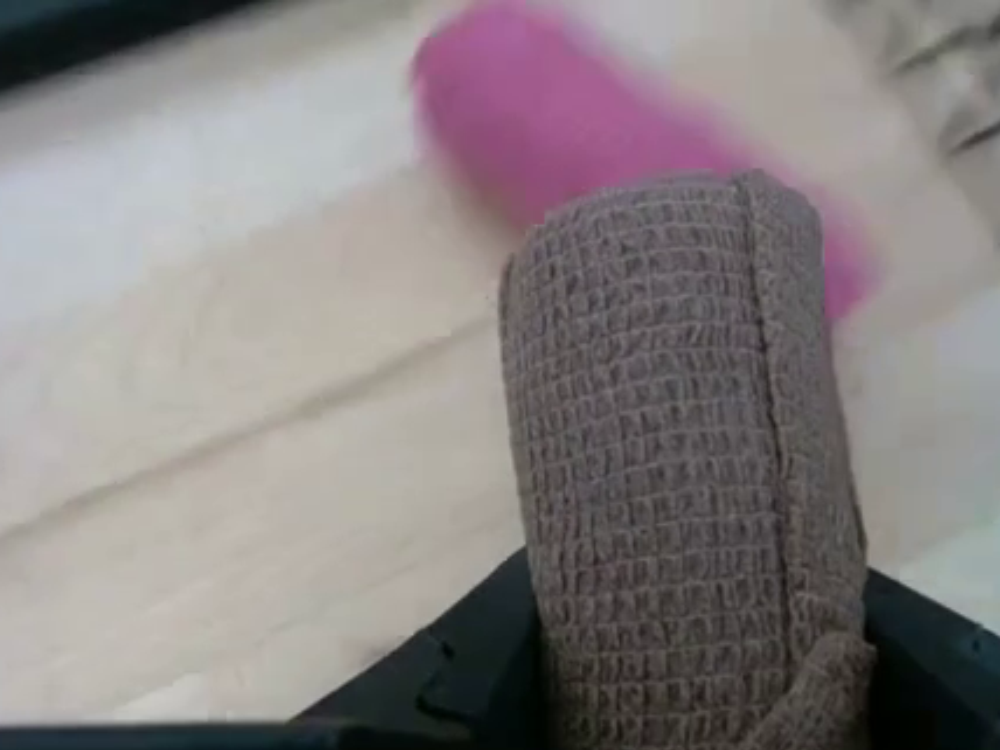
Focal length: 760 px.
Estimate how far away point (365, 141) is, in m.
0.198
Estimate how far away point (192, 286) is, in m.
0.184
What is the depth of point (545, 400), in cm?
8.4
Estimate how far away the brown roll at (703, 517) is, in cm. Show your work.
Real size ~ 3.6 cm
Endpoints: (526, 537), (855, 500)
Size in pixels = sqrt((855 - 526)**2 + (537 - 500)**2) = 331 px
Distance = focal length * real size / size in pixels = 760 * 3.6 / 331 = 8.3 cm
